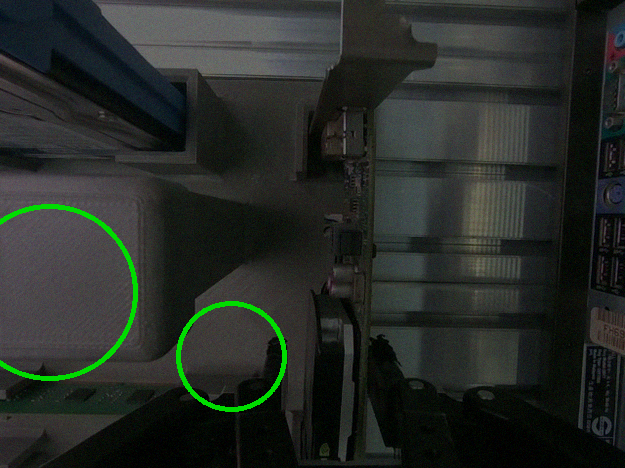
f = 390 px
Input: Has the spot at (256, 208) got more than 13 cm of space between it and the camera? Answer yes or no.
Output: yes
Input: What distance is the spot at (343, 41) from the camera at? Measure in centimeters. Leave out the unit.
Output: 7
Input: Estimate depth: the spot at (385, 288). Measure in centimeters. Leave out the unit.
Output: 20
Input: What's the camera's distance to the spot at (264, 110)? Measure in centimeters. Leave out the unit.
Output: 19
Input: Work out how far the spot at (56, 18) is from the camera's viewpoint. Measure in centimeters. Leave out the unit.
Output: 8
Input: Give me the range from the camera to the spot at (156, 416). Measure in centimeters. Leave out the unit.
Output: 9
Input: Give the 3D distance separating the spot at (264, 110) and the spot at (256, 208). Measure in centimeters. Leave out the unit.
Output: 5
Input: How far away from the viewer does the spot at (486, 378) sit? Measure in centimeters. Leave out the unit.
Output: 20
